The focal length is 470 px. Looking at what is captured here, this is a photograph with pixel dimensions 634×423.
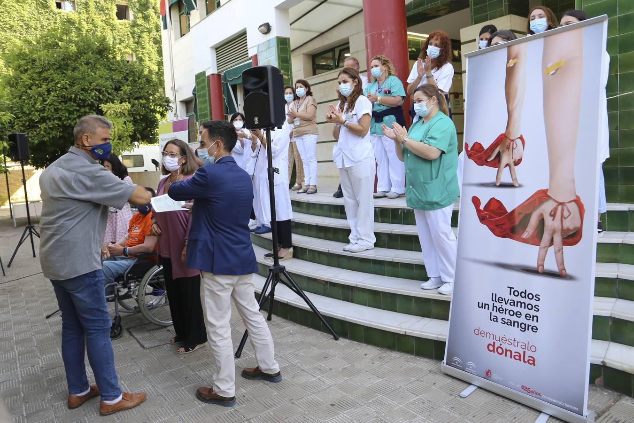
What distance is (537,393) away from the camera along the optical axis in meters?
2.85

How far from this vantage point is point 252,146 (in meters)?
6.78

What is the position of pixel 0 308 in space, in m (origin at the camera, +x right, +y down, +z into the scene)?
(-4.04, 1.23, 6.05)

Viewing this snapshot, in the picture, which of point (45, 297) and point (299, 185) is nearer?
point (45, 297)

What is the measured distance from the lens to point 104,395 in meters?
3.21

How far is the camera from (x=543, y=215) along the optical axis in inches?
112

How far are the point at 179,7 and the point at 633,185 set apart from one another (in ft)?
45.1

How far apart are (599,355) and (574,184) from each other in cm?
118

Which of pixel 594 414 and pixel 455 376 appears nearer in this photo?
pixel 594 414

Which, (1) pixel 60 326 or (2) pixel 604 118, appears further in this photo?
(1) pixel 60 326

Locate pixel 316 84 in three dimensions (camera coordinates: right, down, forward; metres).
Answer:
(-0.01, -2.86, 10.69)

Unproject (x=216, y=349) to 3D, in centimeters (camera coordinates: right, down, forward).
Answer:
(-67, 92, 316)

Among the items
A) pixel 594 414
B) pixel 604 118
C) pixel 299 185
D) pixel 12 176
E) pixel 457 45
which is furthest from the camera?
pixel 12 176

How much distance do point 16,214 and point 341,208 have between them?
1678 cm

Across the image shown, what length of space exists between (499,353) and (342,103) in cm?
324

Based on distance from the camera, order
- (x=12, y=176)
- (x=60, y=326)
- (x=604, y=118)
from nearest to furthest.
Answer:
(x=604, y=118) → (x=60, y=326) → (x=12, y=176)

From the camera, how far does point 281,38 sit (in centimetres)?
949

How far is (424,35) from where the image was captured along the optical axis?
9812 millimetres

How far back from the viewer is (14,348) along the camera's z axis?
4582mm

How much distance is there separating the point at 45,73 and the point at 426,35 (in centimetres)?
1074

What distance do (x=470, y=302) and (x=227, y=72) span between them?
9738 mm

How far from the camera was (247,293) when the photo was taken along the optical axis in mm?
3324

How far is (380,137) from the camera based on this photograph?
6227mm
